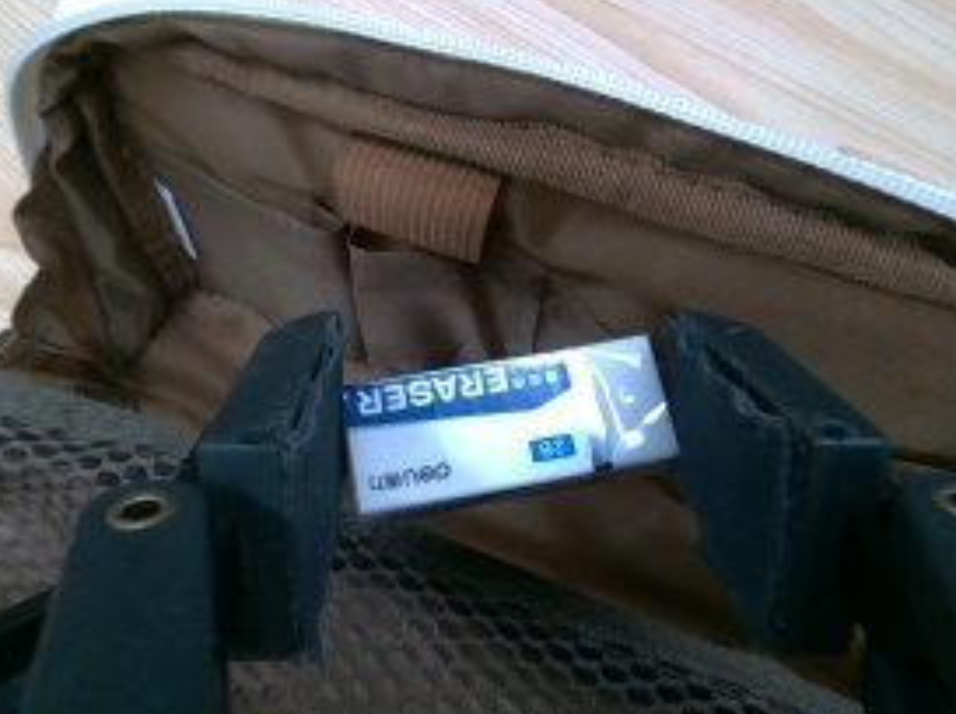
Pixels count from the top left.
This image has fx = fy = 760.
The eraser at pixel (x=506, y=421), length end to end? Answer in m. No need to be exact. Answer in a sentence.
Based on the photo, the length of the eraser at pixel (x=506, y=421) is estimated at 0.04 m.
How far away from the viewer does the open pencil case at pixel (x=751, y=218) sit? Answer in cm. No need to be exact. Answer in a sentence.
The open pencil case at pixel (x=751, y=218) is at a depth of 10 cm.
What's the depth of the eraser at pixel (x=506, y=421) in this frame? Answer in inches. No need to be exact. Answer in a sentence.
From the viewpoint of this photo, the eraser at pixel (x=506, y=421) is 3 in away.
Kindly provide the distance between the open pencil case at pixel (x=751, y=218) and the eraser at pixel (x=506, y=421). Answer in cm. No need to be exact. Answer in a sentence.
The vector from the open pencil case at pixel (x=751, y=218) to the eraser at pixel (x=506, y=421) has a length of 4 cm.
